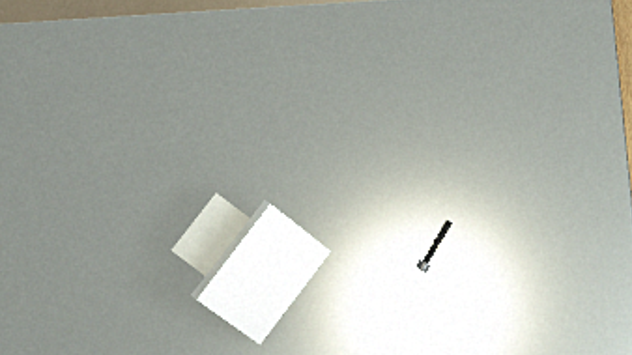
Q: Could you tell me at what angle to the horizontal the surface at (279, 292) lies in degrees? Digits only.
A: 32
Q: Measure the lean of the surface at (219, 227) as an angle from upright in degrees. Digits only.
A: 90
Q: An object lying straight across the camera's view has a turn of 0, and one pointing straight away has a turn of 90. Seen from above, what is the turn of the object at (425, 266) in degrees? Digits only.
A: 59
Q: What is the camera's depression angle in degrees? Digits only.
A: 78
